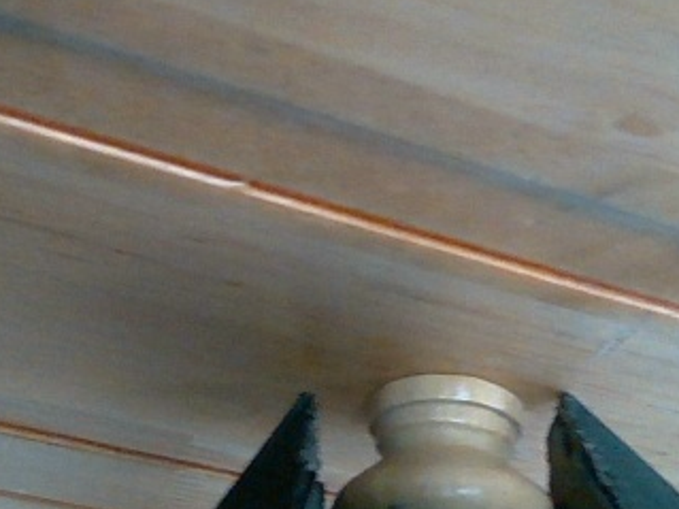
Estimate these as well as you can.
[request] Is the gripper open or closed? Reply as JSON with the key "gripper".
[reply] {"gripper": "open"}
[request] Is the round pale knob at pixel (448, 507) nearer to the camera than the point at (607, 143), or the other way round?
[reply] the point at (607, 143)
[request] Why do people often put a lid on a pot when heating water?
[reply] A lid keeps the heat in, so the water boils sooner.
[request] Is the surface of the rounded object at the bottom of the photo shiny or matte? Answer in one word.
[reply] Shiny
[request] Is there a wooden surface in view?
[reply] Yes, there is.
